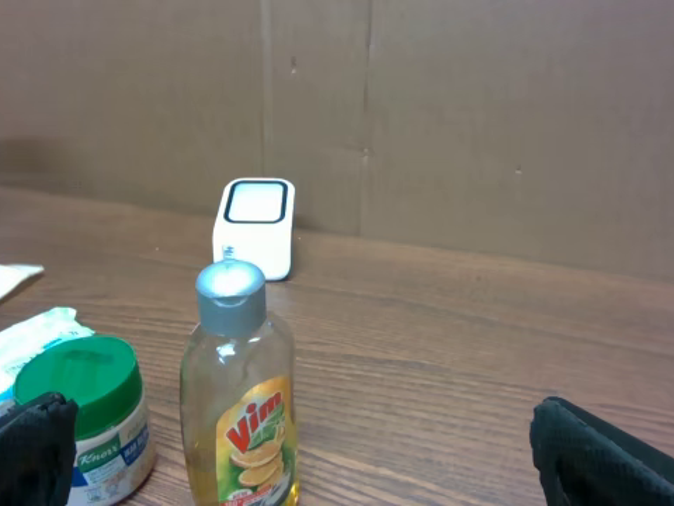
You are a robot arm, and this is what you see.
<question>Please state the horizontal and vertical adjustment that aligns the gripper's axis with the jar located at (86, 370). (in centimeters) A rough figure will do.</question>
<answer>To line the gripper up with the jar located at (86, 370) in its own frame, it should move 13 cm to the left and 10 cm down.</answer>
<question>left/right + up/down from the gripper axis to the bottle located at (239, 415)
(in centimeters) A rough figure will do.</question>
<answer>The gripper should go 4 cm to the left and 9 cm down.</answer>
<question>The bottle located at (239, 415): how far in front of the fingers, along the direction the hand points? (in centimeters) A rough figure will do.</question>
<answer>Roughly 9 cm ahead of the tips.</answer>
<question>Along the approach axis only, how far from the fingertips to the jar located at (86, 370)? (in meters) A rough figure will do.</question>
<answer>Roughly 0.14 m.</answer>
